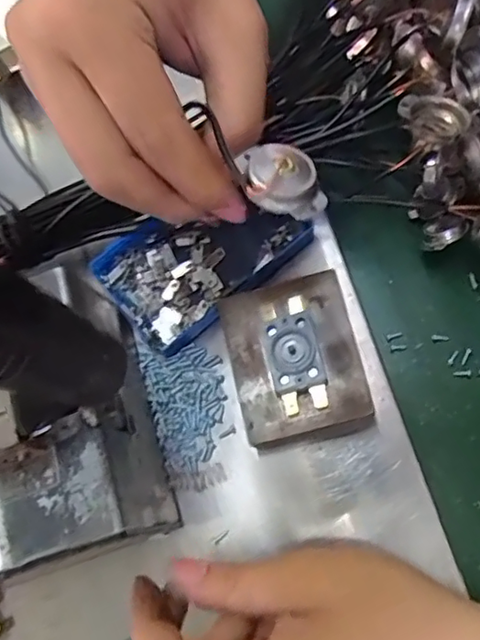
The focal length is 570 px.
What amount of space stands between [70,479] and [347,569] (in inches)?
4.64

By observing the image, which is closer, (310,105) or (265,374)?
(265,374)

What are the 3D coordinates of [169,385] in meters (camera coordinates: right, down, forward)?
(-0.037, 0.039, 0.318)

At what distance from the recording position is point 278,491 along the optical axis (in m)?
0.29

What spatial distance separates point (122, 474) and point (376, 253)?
192mm

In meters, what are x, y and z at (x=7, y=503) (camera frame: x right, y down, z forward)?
(-0.093, 0.077, 0.236)

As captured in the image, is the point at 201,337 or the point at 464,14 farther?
the point at 201,337

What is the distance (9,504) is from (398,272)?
0.774ft

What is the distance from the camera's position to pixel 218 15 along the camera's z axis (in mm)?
202

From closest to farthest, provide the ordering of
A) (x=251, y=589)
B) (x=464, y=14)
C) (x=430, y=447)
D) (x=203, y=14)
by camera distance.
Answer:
(x=203, y=14)
(x=251, y=589)
(x=464, y=14)
(x=430, y=447)

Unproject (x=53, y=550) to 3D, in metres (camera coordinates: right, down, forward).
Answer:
(-0.073, 0.094, 0.228)

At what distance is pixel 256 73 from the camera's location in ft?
0.69

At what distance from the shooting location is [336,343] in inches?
11.01

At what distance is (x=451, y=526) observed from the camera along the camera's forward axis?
11.26 inches

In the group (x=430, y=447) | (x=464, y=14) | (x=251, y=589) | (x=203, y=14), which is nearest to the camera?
(x=203, y=14)

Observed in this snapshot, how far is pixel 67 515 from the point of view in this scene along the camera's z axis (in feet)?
0.76

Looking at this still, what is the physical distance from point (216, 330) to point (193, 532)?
110 millimetres

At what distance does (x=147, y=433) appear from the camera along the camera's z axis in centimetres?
31.1

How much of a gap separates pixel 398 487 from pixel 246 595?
10.1cm

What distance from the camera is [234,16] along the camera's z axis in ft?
0.67

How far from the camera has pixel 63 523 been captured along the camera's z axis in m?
0.23

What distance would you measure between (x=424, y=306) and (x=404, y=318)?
14mm
